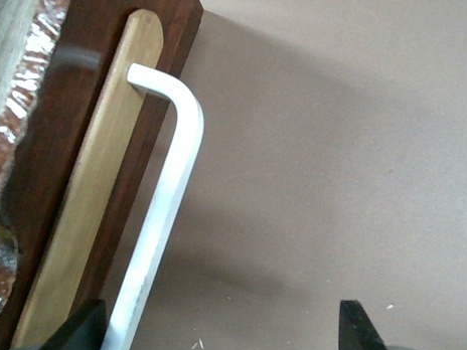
What vertical offset, in the gripper frame, lies between the handle bar located at 160,219 and the gripper's approach axis?
(1) 4.9 cm up (2) 4.9 cm down
Answer: (1)
From the wrist camera view, is the handle bar located at 160,219 on the gripper's left side?
(1) No (2) Yes
Answer: (2)
